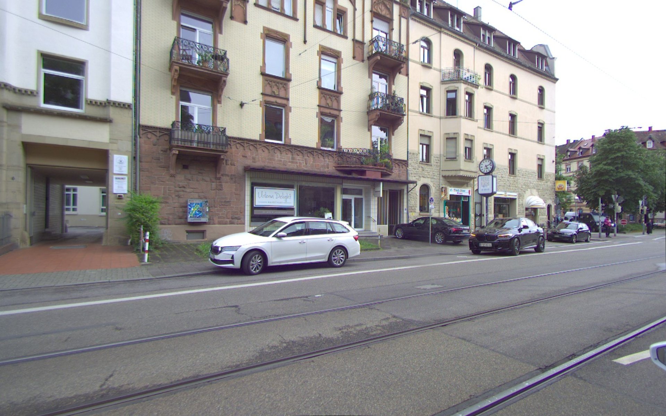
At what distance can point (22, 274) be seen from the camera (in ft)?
26.1

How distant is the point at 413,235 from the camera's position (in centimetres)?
2186

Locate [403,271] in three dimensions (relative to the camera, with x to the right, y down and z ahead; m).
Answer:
(1.84, 1.57, 9.21)

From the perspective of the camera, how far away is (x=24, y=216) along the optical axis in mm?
13499

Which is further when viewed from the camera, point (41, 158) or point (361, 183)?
point (361, 183)

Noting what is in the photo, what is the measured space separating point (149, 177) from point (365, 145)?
41.0 feet

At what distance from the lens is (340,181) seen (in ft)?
70.5

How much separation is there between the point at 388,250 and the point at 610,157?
46272mm

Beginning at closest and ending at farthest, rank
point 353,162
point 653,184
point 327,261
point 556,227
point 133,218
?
point 327,261
point 133,218
point 353,162
point 556,227
point 653,184

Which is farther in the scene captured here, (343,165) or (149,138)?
(343,165)

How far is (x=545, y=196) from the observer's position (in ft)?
114

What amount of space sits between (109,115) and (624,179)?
56.4 m

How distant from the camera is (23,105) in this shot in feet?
41.4

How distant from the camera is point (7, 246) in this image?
39.1 feet

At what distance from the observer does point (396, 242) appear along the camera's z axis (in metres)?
17.7

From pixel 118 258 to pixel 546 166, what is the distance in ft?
124

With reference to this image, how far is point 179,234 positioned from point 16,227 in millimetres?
5596

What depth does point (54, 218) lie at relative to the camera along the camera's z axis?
2121 cm

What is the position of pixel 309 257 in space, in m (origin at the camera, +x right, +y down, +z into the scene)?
(-0.77, 1.31, 10.02)

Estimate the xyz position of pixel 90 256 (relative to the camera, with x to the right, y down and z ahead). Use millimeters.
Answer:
(-7637, 1367, 10645)

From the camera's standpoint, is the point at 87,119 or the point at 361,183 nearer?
the point at 87,119

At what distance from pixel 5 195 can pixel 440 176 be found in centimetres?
2398

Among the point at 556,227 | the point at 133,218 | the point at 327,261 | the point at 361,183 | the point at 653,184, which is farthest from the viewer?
the point at 653,184
